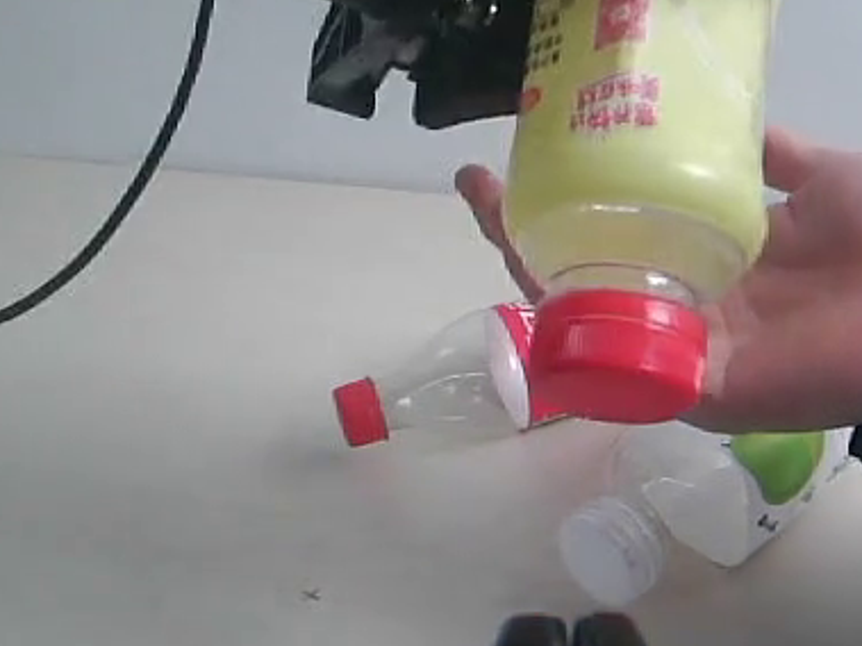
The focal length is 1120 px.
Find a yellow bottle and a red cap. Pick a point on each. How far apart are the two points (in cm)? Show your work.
Yellow bottle: pixel (635, 180), depth ~ 22.4 cm
Red cap: pixel (619, 355), depth ~ 23.0 cm
Difference across the image ~ 3.5 cm
Depth difference = 23.0 - 22.4 = 0.6 cm
Total distance = sqrt(difference across the image**2 + depth difference**2) = sqrt(3.5**2 + 0.6**2) = 3.6 cm
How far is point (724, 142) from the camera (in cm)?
22.9
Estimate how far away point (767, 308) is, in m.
0.327
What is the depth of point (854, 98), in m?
0.697
